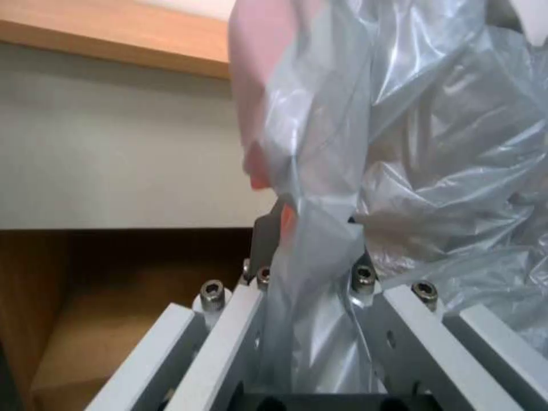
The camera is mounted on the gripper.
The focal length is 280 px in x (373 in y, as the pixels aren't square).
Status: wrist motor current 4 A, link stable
Does the gap between the lens and the desk seen at (113,40) exceed 400mm? Answer yes or no.
Answer: no
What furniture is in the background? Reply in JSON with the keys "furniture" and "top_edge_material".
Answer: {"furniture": "desk or cabinet", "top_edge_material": "wood or wood-look"}
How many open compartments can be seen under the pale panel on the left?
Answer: One open compartment can be seen there.
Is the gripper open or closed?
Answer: The gripper looks closed around a bunched part of some see-through plastic.
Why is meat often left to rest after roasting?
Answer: Resting lets the juices settle so that less liquid runs out when the meat is cut.
Distance from the surface at (257,292) to the desk seen at (113,40)?
Answer: 226mm
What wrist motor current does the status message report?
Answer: The wrist motor current is reported as 4 A.
